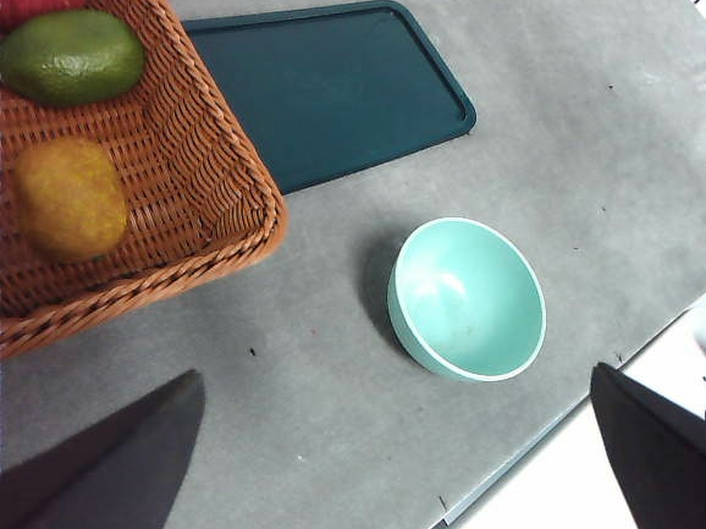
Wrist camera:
Do the gripper's fingertips sit more than 0.7 metres away from the brown wicker basket at 185,137, measured in a straight line? Format: JSON
=> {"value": false}
Given the dark green flat plate at 329,91 and the green fruit at 75,56, which one is farther from the end-effector's fingertips? Format: JSON
=> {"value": "dark green flat plate"}
Can you tell me whether moving the gripper 0.1 metres forward would bring its fingertips beyond the yellowish fruit? Format: JSON
=> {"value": false}
